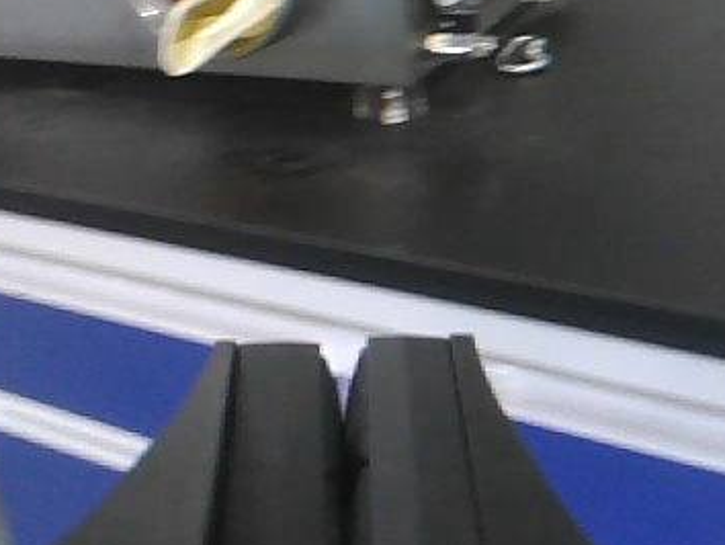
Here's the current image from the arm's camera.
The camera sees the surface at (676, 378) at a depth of 51 cm.
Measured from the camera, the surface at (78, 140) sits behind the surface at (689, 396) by 25 cm.
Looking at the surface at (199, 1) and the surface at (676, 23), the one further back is the surface at (676, 23).
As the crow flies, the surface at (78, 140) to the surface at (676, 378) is 48 cm.
